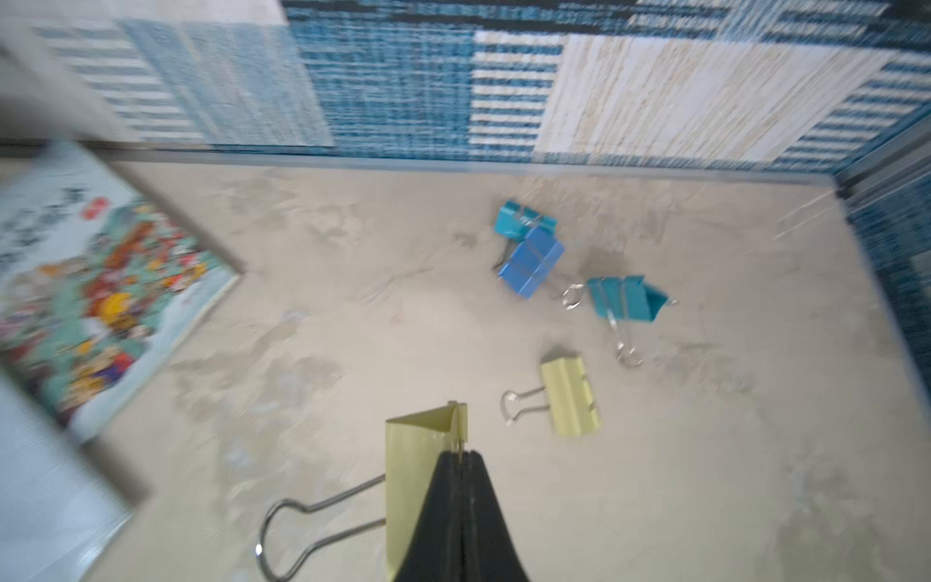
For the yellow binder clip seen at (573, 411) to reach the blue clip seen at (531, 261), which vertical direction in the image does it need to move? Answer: up
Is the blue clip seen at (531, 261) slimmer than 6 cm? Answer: yes
